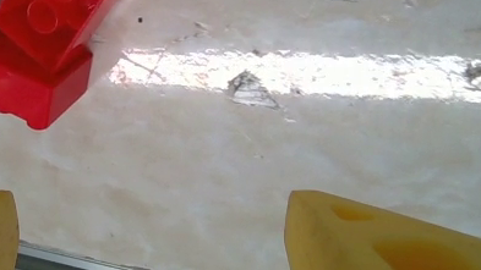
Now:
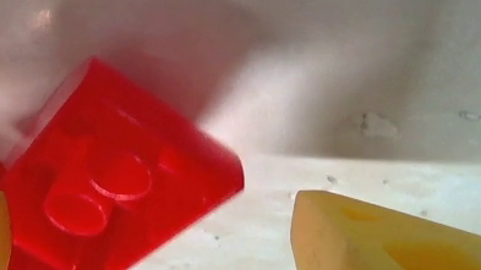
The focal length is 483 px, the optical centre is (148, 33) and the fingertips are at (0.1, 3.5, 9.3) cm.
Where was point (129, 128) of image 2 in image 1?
out of view
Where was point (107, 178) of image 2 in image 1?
out of view
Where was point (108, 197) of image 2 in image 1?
[58, 4]
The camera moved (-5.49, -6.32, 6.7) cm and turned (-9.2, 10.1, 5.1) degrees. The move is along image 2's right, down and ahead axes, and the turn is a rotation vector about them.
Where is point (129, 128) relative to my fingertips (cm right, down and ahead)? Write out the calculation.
In image 1: out of view, so can't triangulate
Estimated depth ≈ 7.7 cm
Right of the camera = (x - centre x) * depth / focal length = (129 - 148) * 7.7 / 483 = -0.3 cm
Down from the camera = (y - centre y) * depth / focal length = (128 - 33) * 7.7 / 483 = 1.5 cm
From the fingertips = (right, down, depth) - fingertips = (-0.3, 1.5, 7.7) - (0.1, 3.5, 9.3) = (-0.4, -2.0, -1.6) cm
Between the fingers? no
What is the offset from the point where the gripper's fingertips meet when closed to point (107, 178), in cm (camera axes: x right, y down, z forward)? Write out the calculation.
In image 1: out of view, so can't triangulate
Estimated depth ≈ 8.6 cm
Right of the camera = (x - centre x) * depth / focal length = (107 - 148) * 8.6 / 483 = -0.7 cm
Down from the camera = (y - centre y) * depth / focal length = (178 - 33) * 8.6 / 483 = 2.6 cm
From the fingertips = (right, down, depth) - fingertips = (-0.7, 2.6, 8.6) - (0.1, 3.5, 9.3) = (-0.8, -0.9, -0.7) cm
Between the fingers? maybe
